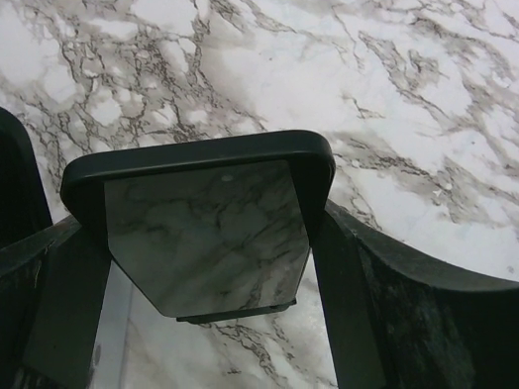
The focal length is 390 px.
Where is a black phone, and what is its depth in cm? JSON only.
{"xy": [209, 223], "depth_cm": 12.4}
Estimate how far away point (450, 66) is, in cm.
30.0
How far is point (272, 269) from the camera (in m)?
0.160
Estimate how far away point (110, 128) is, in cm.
28.6
